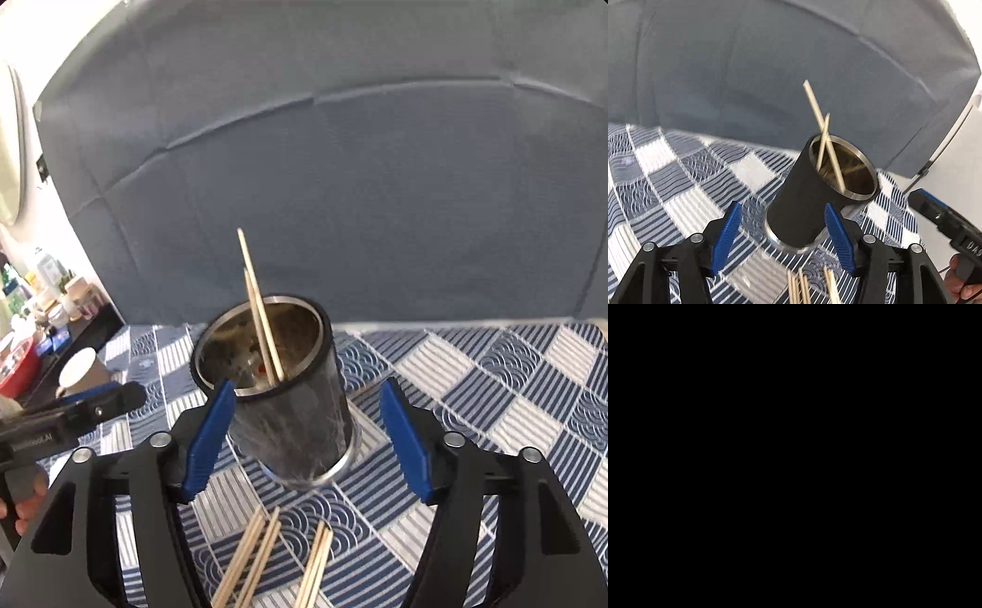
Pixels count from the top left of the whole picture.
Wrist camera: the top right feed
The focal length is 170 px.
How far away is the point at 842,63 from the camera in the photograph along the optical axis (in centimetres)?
29.4

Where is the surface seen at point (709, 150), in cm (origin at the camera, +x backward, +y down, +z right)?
(-33.6, -0.6, -18.0)

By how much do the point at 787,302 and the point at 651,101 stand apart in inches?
17.54

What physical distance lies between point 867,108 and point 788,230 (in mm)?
318

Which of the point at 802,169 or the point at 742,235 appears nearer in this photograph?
the point at 802,169

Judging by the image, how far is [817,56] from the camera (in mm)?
281

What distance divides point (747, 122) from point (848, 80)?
0.749 ft

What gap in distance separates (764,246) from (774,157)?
21.1cm

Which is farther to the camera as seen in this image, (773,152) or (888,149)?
(888,149)

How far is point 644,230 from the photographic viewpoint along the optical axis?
0.162 metres

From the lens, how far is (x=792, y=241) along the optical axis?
228 mm

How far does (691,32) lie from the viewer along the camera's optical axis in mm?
200

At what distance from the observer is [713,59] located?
0.246 meters

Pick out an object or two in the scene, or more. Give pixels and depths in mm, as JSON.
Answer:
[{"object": "black metal cup", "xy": [811, 200], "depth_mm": 179}]

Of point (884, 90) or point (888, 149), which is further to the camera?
point (888, 149)

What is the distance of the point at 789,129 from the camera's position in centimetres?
38.5

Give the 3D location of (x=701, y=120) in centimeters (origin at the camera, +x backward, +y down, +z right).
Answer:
(-32.4, -7.0, -19.4)

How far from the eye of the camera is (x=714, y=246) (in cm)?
6.6
